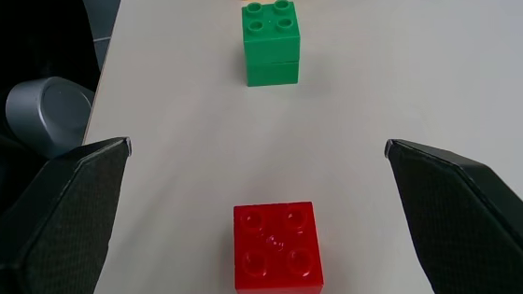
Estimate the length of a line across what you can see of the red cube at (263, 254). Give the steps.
Physical size ≈ 2.9 cm
Endpoints: (234, 256), (318, 252)
Size in pixels = sqrt((318 - 234)^2 + (256 - 252)^2) = 84 px
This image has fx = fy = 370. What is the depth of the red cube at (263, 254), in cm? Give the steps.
Depth = focal length * physical size / size in pixels = 370 * 2.9 / 84 = 12.8 cm
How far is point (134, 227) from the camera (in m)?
0.173
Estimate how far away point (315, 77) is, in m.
0.218
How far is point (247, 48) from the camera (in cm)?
19.3
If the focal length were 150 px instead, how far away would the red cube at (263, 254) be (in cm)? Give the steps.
Depth = focal length * physical size / size in pixels = 150 * 2.9 / 84 = 5.2 cm
